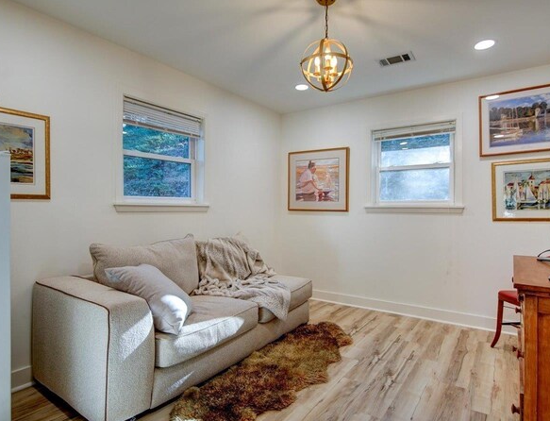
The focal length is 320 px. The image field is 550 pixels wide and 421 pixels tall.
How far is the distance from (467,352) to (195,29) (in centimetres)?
345

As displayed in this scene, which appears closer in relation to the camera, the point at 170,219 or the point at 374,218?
the point at 170,219

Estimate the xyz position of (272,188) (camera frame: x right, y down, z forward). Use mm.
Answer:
(-40, -313, 4568)

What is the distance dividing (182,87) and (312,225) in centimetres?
234

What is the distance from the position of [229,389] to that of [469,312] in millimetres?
2661

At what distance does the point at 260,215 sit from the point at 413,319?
7.29 feet

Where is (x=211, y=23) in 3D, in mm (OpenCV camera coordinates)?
(-470, -1391, 2411)

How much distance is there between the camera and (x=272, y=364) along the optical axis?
238 centimetres

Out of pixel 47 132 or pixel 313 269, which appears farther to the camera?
pixel 313 269

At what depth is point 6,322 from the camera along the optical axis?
1577 millimetres

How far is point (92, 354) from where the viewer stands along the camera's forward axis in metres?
1.69

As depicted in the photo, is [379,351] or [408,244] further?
[408,244]

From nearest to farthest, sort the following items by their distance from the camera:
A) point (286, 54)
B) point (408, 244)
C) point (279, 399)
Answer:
point (279, 399)
point (286, 54)
point (408, 244)

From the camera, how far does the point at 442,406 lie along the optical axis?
1970mm

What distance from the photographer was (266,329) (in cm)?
266

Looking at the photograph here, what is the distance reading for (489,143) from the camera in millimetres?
3254

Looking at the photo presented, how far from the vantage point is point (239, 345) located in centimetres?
237

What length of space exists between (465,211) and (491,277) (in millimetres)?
707

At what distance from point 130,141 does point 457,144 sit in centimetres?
329

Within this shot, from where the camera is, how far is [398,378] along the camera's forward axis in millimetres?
2290

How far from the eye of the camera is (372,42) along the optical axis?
2677 millimetres

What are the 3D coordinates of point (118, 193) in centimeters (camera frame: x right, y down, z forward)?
(-133, -15, 273)

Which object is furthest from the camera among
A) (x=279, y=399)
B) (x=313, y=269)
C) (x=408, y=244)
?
(x=313, y=269)
